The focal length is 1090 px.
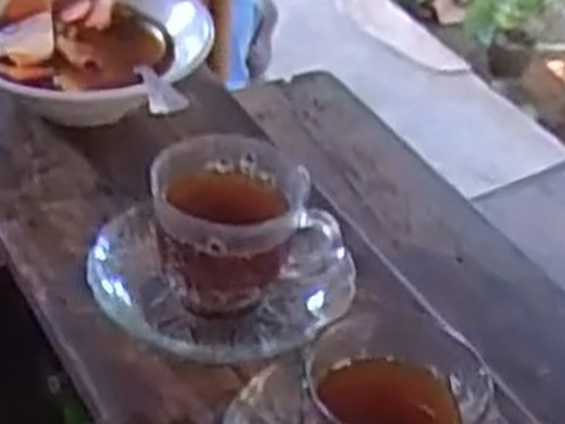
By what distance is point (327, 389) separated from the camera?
19.82 inches

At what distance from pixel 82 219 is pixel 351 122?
1.447 ft

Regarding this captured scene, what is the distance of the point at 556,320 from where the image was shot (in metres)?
0.836

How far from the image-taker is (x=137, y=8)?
762mm

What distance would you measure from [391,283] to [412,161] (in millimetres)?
370

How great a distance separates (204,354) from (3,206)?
18.0 cm

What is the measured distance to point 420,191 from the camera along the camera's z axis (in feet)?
3.138

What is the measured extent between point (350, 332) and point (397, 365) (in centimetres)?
2.9

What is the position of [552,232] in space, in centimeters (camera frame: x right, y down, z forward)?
(28.0, 2.2, 112.8)

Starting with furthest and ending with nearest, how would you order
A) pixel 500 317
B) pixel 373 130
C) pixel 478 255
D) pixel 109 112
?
1. pixel 373 130
2. pixel 478 255
3. pixel 500 317
4. pixel 109 112

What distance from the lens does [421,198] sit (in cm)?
95.6

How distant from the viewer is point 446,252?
92.3 centimetres

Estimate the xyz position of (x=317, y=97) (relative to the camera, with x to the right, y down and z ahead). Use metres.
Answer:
(0.034, -0.111, 1.053)

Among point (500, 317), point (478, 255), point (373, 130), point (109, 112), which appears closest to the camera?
point (109, 112)

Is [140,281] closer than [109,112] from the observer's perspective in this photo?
Yes

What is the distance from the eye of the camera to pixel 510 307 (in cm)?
84.8

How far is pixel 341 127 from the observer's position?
1.032 m

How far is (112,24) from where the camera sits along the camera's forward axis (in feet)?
2.464

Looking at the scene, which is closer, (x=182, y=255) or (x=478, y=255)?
(x=182, y=255)

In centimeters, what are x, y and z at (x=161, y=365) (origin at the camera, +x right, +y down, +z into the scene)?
(-6.2, 7.9, 55.9)

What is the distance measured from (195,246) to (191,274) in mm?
25

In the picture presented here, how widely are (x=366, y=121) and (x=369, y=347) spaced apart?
0.553 meters

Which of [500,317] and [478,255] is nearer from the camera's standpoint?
[500,317]
